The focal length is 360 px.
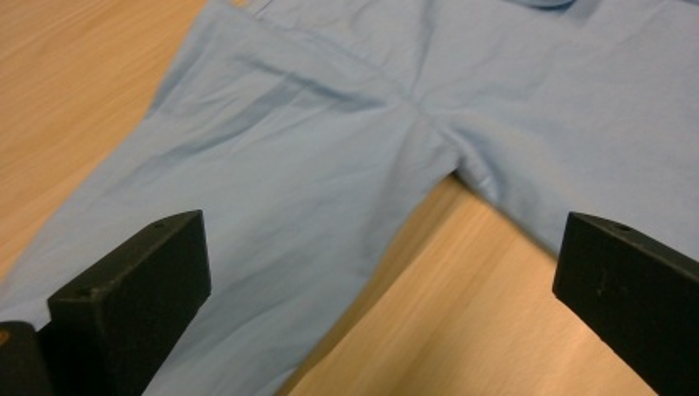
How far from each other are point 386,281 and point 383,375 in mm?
38

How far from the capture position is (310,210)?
6.81 inches

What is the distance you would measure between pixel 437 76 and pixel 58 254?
21.7 centimetres

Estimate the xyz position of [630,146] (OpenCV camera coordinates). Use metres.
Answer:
(0.144, -0.027, 0.182)

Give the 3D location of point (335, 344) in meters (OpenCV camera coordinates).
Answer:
(-0.006, 0.061, 0.149)

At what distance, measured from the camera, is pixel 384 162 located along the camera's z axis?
0.184m

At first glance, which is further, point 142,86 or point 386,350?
point 142,86

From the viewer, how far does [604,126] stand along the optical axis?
0.189m

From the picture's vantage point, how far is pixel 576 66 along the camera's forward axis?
0.209 metres

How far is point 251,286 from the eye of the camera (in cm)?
15.6

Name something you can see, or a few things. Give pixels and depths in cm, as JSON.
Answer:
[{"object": "sleeve", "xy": [248, 190], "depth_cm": 18.0}]

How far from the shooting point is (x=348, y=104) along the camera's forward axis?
204 mm

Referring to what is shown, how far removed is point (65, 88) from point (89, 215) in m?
0.101

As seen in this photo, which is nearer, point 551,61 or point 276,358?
point 276,358

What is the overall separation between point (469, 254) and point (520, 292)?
0.086ft

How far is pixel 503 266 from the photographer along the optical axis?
16.1 cm

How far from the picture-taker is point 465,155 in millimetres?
183
